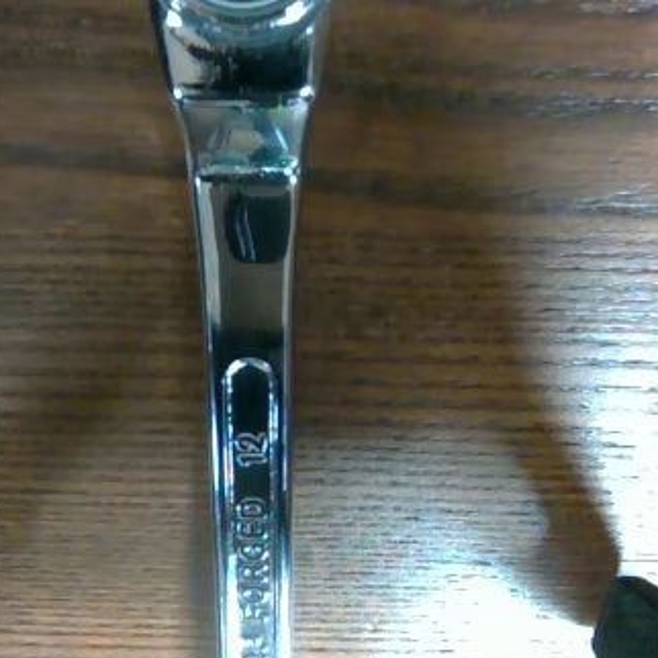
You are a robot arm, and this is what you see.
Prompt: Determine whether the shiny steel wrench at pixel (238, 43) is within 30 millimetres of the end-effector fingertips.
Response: No

